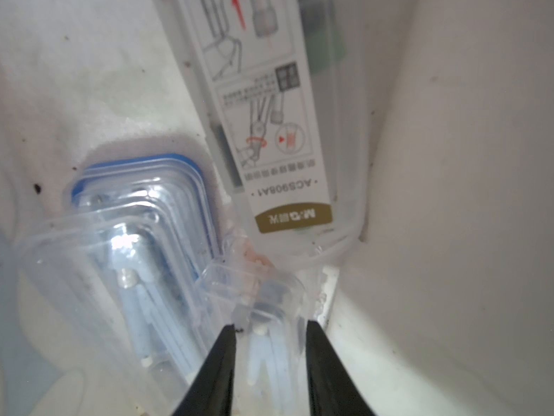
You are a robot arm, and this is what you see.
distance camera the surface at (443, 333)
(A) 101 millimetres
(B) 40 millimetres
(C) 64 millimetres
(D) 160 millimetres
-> A
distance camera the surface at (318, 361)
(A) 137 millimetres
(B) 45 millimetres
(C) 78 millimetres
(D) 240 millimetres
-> C
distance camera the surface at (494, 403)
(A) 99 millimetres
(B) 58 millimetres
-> A
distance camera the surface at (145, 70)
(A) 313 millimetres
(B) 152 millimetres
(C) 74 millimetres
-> C
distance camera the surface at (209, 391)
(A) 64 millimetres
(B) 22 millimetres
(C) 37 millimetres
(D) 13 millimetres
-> A
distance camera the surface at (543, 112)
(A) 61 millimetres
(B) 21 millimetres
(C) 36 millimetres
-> A
